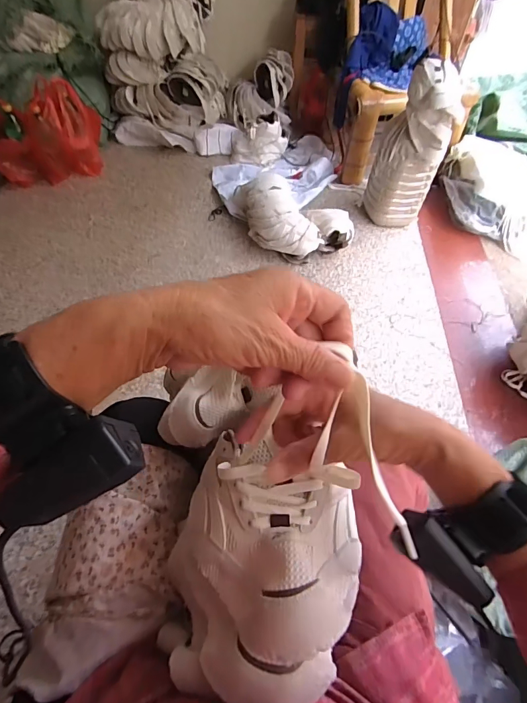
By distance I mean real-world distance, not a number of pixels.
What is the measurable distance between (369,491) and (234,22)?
2140 mm

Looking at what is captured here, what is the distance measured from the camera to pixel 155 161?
5.118 ft

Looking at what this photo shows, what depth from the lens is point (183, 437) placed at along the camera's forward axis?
411mm

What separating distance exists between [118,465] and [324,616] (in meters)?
0.178

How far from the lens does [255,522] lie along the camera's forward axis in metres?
0.309

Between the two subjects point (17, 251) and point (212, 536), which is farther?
point (17, 251)

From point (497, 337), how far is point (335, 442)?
105.0 centimetres

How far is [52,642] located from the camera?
354 millimetres

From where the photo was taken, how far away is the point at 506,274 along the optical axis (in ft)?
4.305

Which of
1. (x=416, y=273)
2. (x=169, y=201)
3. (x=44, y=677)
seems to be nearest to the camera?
(x=44, y=677)

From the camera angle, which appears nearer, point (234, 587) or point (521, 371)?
point (234, 587)

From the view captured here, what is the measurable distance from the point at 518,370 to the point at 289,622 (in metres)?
1.001

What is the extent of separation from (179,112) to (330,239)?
36.77 inches

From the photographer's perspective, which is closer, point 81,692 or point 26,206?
point 81,692

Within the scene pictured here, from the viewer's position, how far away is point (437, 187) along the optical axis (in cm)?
153.4

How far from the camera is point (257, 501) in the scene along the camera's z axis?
1.031 ft

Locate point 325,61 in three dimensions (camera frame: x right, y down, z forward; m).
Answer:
(0.248, -1.163, 1.560)

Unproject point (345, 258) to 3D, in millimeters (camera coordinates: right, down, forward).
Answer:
(272, -307, 1283)

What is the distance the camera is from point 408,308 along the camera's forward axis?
1.168 metres

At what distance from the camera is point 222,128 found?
1628 mm

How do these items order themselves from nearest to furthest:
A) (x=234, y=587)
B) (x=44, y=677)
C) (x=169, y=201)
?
(x=234, y=587) < (x=44, y=677) < (x=169, y=201)

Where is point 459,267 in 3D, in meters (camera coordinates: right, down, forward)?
(0.673, -0.289, 1.334)

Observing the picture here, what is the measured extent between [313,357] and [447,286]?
1.188 m
